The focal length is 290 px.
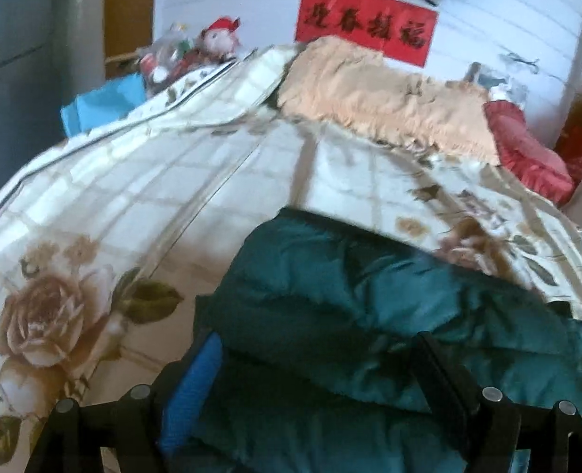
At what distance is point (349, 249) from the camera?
157 millimetres

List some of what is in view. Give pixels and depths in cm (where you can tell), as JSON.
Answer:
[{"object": "blue bag", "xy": [101, 101], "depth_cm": 64.6}, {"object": "dark green puffer jacket", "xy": [366, 331]}, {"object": "rose-patterned bedspread", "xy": [84, 237], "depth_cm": 28.7}]

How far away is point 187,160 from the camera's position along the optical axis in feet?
1.409

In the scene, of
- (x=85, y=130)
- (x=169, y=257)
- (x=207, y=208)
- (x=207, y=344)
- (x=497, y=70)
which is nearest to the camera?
(x=207, y=344)

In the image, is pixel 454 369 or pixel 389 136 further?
pixel 389 136

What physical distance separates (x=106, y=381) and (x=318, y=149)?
42.6 cm

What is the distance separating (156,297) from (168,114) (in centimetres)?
54.2

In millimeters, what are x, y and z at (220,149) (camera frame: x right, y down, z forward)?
(-119, -148, 467)

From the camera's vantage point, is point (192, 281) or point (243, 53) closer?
point (192, 281)

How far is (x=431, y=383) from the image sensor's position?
0.262 ft

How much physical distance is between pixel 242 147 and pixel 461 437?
48.2 cm

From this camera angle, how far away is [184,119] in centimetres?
59.5

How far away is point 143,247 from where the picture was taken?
11.10 inches

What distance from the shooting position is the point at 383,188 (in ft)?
1.317

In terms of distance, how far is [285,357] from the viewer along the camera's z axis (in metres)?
0.121

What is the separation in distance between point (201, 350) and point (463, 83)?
3.802 feet

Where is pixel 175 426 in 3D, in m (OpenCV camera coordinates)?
(-0.034, 0.051, 0.063)

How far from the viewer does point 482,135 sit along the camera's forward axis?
0.675 meters
